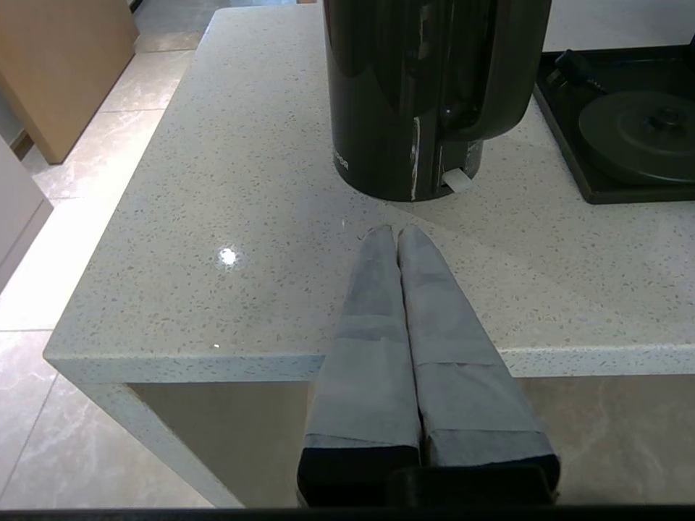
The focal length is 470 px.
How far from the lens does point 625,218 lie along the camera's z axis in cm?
38.0

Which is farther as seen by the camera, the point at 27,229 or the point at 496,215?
the point at 27,229

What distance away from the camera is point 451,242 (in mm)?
374

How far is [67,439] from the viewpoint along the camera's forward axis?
51.28 inches

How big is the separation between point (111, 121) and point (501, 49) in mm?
2592

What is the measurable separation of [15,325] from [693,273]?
1864mm

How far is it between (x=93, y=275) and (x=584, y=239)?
39.3 centimetres

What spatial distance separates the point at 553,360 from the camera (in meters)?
0.31

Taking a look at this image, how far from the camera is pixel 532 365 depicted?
31.7cm

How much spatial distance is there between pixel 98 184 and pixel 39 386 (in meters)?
0.98

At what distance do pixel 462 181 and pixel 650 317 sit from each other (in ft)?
0.55

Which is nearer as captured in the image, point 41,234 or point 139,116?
point 41,234

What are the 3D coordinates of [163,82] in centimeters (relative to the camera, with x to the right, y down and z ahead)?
(-103.5, -100.5, 268.2)

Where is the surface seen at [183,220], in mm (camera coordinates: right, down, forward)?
(-143, -35, 413)

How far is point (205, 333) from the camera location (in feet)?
1.10

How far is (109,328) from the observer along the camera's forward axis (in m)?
0.35

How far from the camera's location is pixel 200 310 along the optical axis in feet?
1.15

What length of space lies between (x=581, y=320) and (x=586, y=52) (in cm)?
36.5

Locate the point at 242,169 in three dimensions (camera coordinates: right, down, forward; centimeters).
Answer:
(-10.1, -8.7, 45.5)

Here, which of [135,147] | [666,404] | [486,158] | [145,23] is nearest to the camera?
[486,158]

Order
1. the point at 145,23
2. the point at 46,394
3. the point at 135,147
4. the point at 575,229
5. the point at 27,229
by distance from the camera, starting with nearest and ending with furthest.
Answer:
1. the point at 575,229
2. the point at 46,394
3. the point at 27,229
4. the point at 135,147
5. the point at 145,23

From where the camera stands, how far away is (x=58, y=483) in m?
1.22

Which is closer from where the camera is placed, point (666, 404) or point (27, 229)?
point (666, 404)
